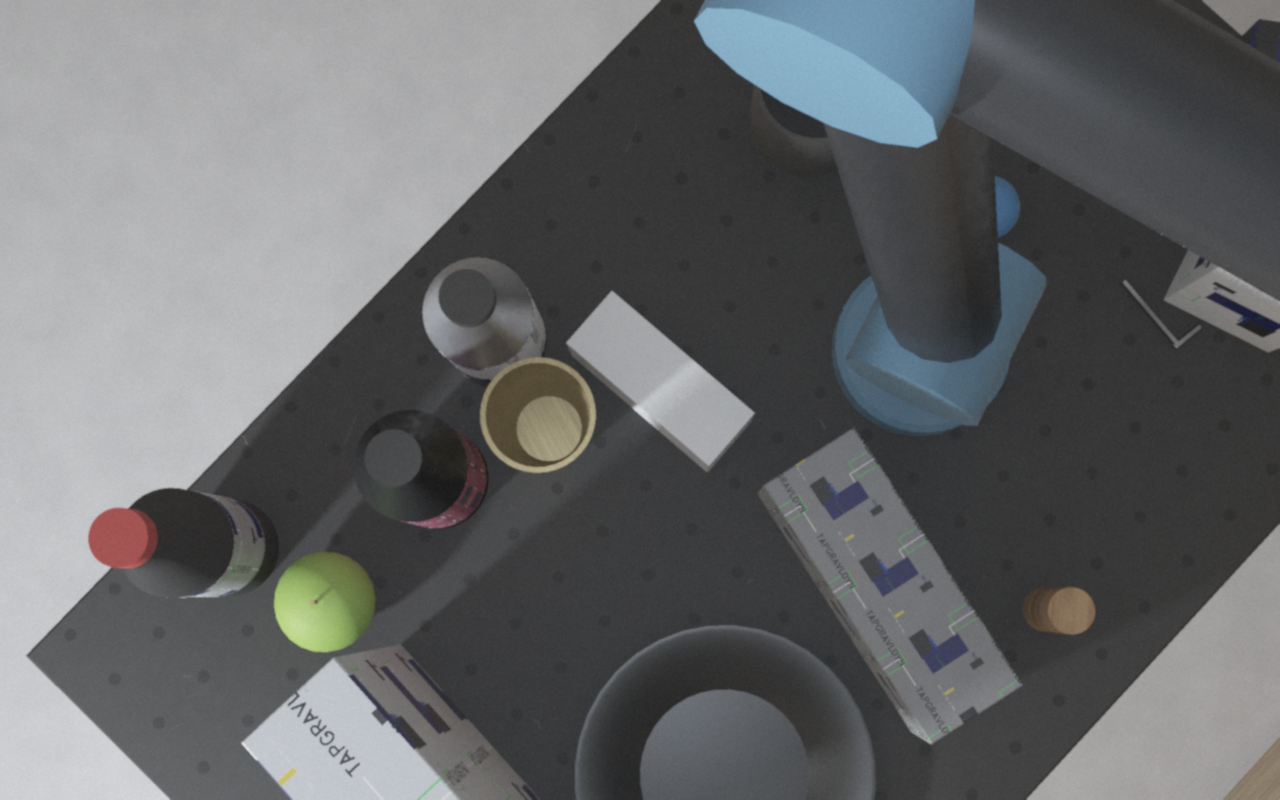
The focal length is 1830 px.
<question>How far from the surface at column 1071, row 286 is the bottle located at column 420, row 470?</question>
<answer>around 0.44 m</answer>
<question>Is distance camera to the surface at column 1071, row 286 smaller than 0.5 m? (Y/N)</question>
<answer>N</answer>
<question>Between the bottle located at column 420, row 470 and the surface at column 596, row 723, what's closest to the camera?</question>
<answer>the bottle located at column 420, row 470</answer>
